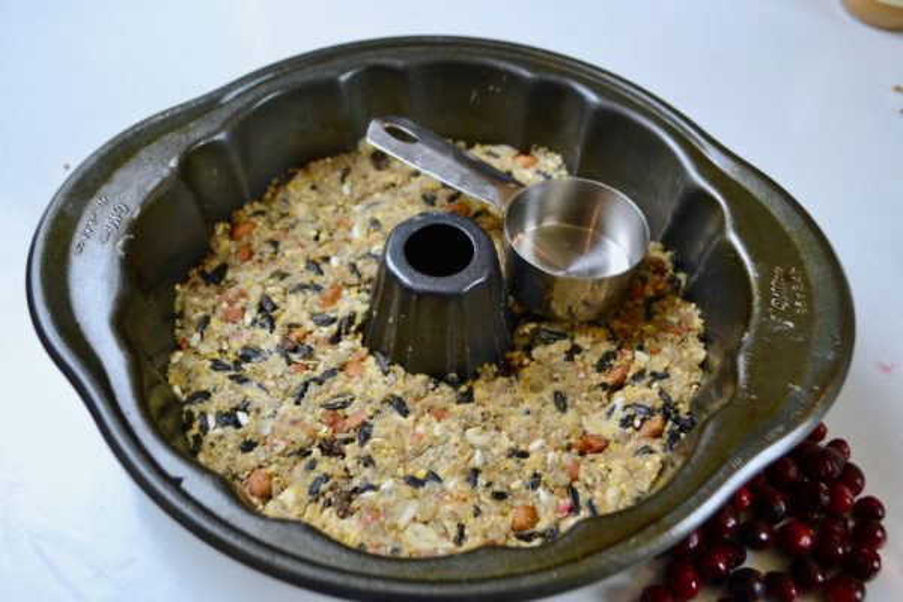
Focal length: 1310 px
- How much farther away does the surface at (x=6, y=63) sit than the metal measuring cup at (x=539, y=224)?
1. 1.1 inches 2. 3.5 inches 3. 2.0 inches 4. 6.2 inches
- 2
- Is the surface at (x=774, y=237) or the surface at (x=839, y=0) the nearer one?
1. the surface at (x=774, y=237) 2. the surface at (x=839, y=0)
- 1
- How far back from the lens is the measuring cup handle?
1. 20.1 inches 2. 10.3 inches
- 1
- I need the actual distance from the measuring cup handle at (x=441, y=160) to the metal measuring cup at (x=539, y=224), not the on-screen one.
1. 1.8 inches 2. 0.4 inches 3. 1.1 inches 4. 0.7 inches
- 1
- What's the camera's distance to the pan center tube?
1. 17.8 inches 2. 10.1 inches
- 1
